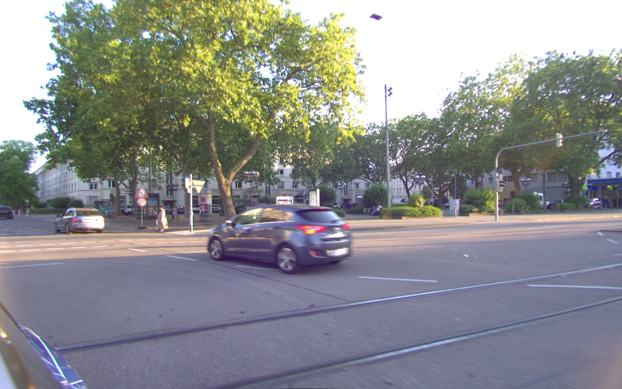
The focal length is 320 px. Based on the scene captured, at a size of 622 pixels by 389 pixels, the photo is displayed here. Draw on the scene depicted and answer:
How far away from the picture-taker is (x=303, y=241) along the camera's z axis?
6362 millimetres

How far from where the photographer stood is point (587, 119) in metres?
34.5

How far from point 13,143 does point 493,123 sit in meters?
98.9

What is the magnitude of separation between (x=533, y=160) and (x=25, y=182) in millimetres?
97676

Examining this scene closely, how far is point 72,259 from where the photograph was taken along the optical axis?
9.30 metres

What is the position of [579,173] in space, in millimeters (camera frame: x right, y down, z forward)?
(30484, -2109, 36127)

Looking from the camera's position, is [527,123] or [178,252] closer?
[178,252]

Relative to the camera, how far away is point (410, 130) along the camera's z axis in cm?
6185

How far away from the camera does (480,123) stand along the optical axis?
4991cm

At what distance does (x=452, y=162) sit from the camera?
58.6m

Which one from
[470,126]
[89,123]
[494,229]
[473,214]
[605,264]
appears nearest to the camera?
[605,264]

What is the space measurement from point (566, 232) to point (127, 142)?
35.6 m

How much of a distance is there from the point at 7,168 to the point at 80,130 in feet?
216

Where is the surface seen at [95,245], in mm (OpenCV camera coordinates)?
(-8498, 2060, 13041)

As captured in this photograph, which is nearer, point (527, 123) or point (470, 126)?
point (527, 123)

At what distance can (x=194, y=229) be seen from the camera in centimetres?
2266

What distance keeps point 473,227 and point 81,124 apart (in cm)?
3095

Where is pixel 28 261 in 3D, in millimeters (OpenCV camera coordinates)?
(-7720, 1841, 9006)

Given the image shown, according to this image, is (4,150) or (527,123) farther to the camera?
(4,150)

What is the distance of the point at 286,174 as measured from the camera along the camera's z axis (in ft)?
260

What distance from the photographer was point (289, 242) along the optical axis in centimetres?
663

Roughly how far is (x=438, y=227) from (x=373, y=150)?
38.3m

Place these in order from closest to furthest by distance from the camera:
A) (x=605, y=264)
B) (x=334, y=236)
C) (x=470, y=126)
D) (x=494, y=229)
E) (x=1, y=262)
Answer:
(x=334, y=236)
(x=605, y=264)
(x=1, y=262)
(x=494, y=229)
(x=470, y=126)
